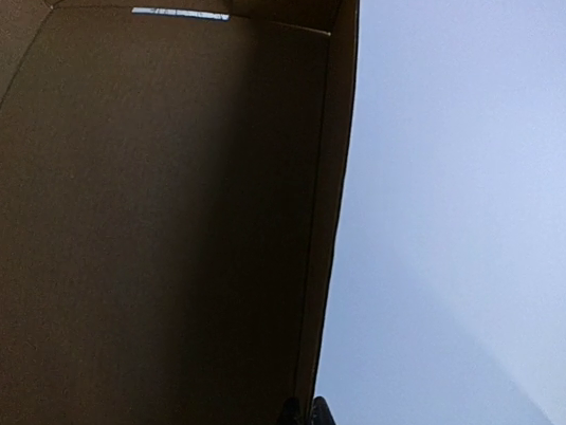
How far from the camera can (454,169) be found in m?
0.68

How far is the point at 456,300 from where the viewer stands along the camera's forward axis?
695 millimetres

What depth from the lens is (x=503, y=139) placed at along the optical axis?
652 millimetres

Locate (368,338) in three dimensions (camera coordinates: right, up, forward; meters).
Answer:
(0.186, -0.276, 0.741)

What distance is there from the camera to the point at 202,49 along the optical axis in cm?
17.7

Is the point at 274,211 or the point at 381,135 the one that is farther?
the point at 381,135

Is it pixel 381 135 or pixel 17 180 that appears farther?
pixel 381 135

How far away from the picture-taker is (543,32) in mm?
605

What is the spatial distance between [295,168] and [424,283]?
641mm

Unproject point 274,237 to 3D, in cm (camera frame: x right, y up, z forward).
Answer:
(-0.4, -1.1, 15.7)

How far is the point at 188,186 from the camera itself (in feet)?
0.53

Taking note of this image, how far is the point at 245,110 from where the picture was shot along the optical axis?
171 mm

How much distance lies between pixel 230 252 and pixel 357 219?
60.1cm

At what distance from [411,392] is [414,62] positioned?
0.74 m

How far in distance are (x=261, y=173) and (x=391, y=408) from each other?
794 millimetres

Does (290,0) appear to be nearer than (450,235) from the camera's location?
Yes

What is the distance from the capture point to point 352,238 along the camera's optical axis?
28.96 inches

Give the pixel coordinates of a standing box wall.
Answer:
(325, 238)
